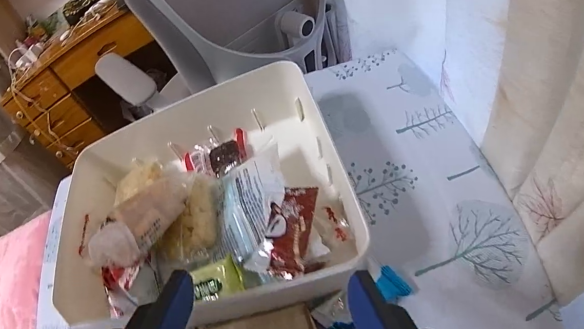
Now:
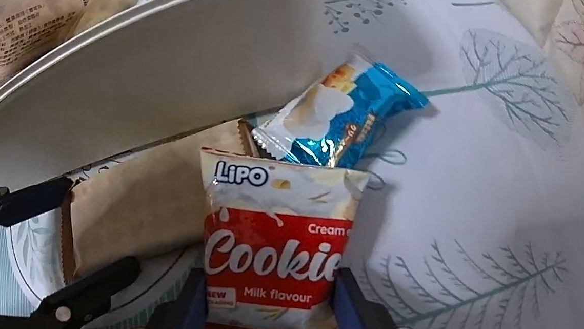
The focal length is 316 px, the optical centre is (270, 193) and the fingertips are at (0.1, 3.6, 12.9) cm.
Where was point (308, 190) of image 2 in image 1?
out of view
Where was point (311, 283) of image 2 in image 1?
out of view
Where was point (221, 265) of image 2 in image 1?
out of view
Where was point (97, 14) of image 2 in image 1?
[199, 218]
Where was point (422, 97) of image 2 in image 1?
[413, 285]
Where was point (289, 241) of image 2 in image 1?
out of view
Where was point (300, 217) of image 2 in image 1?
out of view
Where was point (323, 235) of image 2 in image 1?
out of view
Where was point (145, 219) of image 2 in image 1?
out of view
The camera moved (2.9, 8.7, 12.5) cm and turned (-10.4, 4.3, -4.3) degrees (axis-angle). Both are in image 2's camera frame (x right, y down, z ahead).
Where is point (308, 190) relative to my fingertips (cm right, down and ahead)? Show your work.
In image 1: out of view, so can't triangulate
Depth ~ 11.5 cm
Right of the camera = (x - centre x) * depth / focal length = (308 - 270) * 11.5 / 316 = 1.4 cm
Down from the camera = (y - centre y) * depth / focal length = (190 - 193) * 11.5 / 316 = -0.1 cm
Offset = (right, down, depth) - fingertips = (1.4, -0.1, 11.5) - (0.1, 3.6, 12.9) = (1.3, -3.7, -1.4) cm
Between the fingers? no
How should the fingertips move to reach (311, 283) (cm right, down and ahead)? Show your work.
In image 1: out of view, so can't triangulate
Depth ~ 11.0 cm
Right of the camera = (x - centre x) * depth / focal length = (311 - 270) * 11.0 / 316 = 1.4 cm
Down from the camera = (y - centre y) * depth / focal length = (283 - 193) * 11.0 / 316 = 3.1 cm
Offset = (right, down, depth) - fingertips = (1.4, 3.1, 11.0) - (0.1, 3.6, 12.9) = (1.3, -0.5, -1.9) cm
Between the fingers? yes
